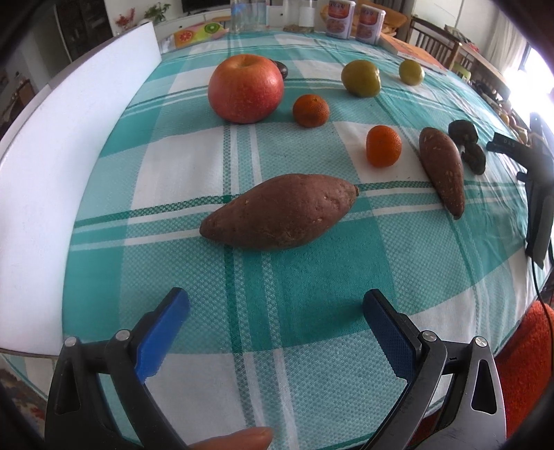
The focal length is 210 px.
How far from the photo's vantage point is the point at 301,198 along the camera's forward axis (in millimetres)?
98

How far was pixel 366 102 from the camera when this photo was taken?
0.20 metres

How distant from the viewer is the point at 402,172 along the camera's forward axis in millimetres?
151

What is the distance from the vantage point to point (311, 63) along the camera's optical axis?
0.791 ft

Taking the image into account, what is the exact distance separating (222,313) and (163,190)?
0.315 feet

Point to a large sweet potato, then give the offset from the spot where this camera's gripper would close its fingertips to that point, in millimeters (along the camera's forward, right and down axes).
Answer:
(280, 211), offset (-32, 3, -43)

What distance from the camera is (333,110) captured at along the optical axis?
18.3 cm

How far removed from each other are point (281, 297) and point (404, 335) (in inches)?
2.61

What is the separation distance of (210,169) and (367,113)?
6.77 inches

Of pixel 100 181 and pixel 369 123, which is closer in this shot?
pixel 100 181

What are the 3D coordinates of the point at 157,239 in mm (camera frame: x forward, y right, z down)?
(124, -76, 7)

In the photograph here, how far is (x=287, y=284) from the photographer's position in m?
0.12

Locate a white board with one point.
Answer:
(58, 193)

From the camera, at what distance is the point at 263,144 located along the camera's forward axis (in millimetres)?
160

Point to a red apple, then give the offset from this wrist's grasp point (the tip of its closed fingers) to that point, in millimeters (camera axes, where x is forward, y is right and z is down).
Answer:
(244, 88), offset (2, -21, -139)

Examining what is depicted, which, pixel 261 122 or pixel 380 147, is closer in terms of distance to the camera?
pixel 380 147

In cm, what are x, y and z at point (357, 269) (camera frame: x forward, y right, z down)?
(11.8, 4.9, 2.4)

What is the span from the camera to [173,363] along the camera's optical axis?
93 millimetres

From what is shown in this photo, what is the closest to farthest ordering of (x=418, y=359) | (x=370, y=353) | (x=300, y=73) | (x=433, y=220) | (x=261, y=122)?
1. (x=418, y=359)
2. (x=370, y=353)
3. (x=433, y=220)
4. (x=261, y=122)
5. (x=300, y=73)

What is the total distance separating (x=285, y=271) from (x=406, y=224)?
92mm
